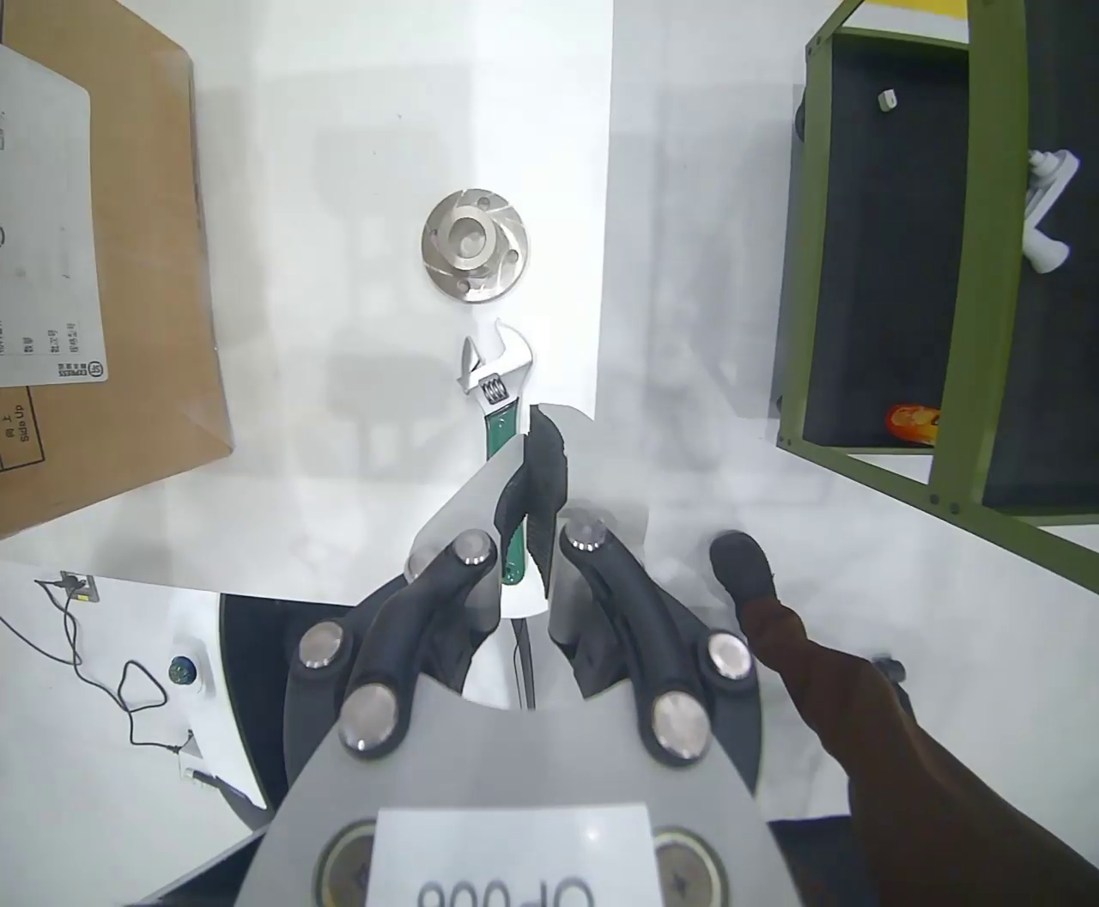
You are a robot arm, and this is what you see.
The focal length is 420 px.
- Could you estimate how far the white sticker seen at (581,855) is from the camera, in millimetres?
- 46mm
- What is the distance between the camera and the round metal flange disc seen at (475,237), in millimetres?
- 207mm
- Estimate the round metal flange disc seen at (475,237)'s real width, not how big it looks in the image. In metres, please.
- 0.056m
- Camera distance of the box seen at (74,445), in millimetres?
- 167mm
